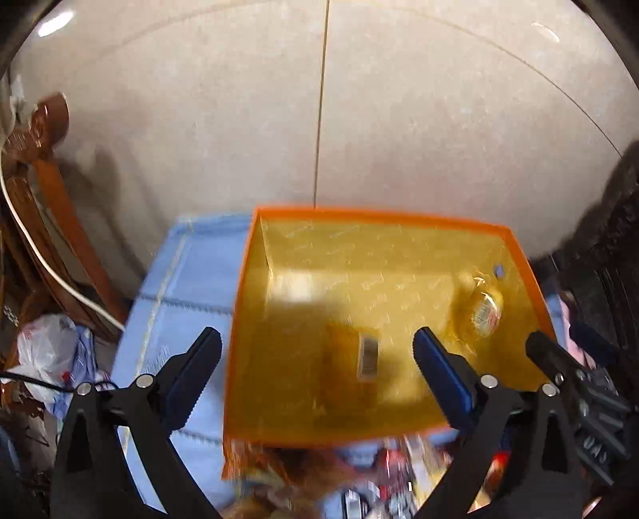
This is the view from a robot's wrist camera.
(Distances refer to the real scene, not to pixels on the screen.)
Distance between point (301, 151) and point (465, 119) please Answer: 19.9 centimeters.
Roughly how far is point (284, 428) from point (429, 234) in the actual scene? Answer: 28.1 centimeters.
Point (429, 234): more than 10 centimeters from the lens or not? (Y/N) Answer: Y.
Looking at this photo, what's the depth of point (284, 428)? Answer: 22.1 centimeters.
